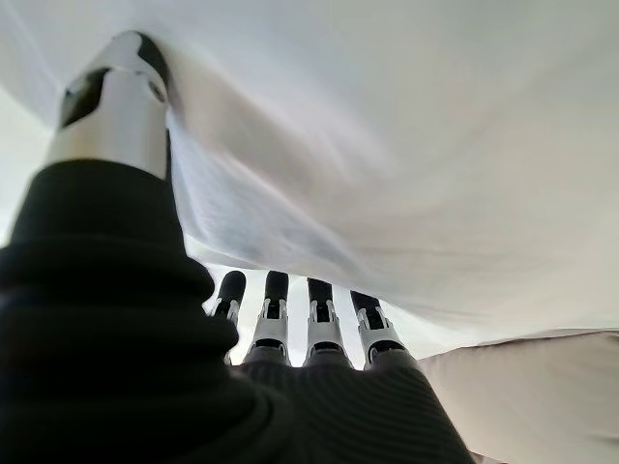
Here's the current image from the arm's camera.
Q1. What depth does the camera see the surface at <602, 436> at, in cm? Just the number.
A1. 39.6

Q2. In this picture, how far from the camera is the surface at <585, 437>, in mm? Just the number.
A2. 409

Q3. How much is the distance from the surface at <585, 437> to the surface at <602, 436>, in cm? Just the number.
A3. 1.9

